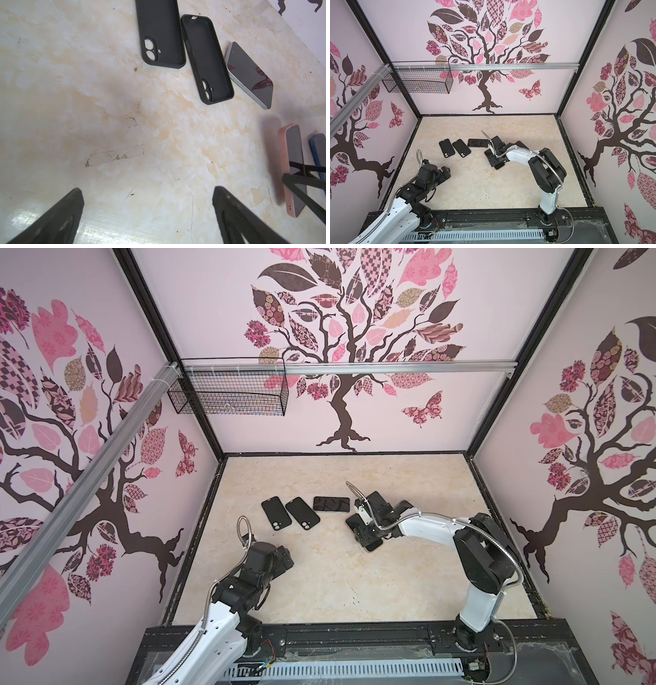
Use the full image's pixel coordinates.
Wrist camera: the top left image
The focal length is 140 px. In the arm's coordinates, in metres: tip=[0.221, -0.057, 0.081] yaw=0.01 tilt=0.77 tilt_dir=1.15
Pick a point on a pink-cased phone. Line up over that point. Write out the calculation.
Pink-cased phone: at (292, 169)
Going straight down, the gripper lands at: (121, 178)
Offset right in the picture ≈ 0.298 m
Offset up in the picture ≈ -0.003 m
Picture right, in the arm's axes = (cos(yaw), sin(yaw)) = (cos(0.01), sin(0.01)) = (1.000, 0.010)
Picture up, in the arm's axes = (-sin(yaw), cos(yaw)) = (-0.010, 1.000)
Move = offset right × picture right + offset up × picture up = 0.298 × (1.000, 0.010) + (-0.003) × (-0.010, 1.000) = (0.298, 0.000) m
Goal = tip + move = (0.221, -0.057) + (0.298, 0.000) = (0.519, -0.057) m
Distance to move = √(0.298² + 0.000²) = 0.298 m
Already lined up (within 0.02 m)? 0.298 ≥ 0.02, so no
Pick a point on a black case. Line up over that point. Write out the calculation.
Black case: at (159, 32)
Going straight down, the gripper lands at: (121, 178)
Offset right in the picture ≈ 0.050 m
Offset up in the picture ≈ 0.196 m
Picture right, in the arm's axes = (cos(yaw), sin(yaw)) = (cos(0.01), sin(0.01)) = (1.000, 0.010)
Picture up, in the arm's axes = (-sin(yaw), cos(yaw)) = (-0.010, 1.000)
Move = offset right × picture right + offset up × picture up = 0.050 × (1.000, 0.010) + 0.196 × (-0.010, 1.000) = (0.048, 0.197) m
Goal = tip + move = (0.221, -0.057) + (0.048, 0.197) = (0.269, 0.140) m
Distance to move = √(0.048² + 0.197²) = 0.203 m
Already lined up (within 0.02 m)? 0.203 ≥ 0.02, so no
